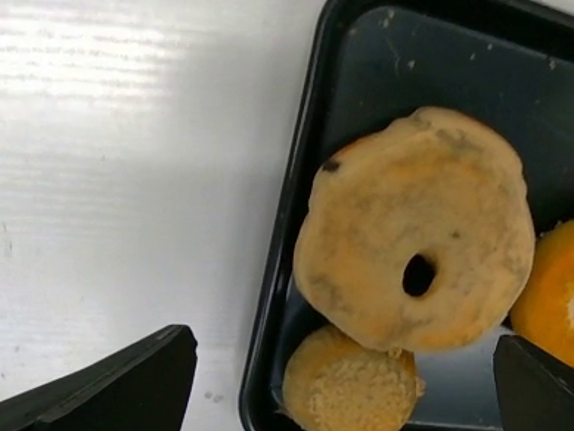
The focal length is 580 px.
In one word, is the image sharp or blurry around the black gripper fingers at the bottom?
Blurry
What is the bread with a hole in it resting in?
A black tray
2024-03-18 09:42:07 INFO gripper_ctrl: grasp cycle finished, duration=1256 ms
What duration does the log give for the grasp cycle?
The log gives a grasp cycle duration of 1256 ms.
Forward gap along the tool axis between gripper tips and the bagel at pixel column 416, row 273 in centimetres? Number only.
8.8
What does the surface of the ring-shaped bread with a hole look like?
It is light tan with blotchy darker patches and a dark spot near one edge.
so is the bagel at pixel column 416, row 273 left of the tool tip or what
no
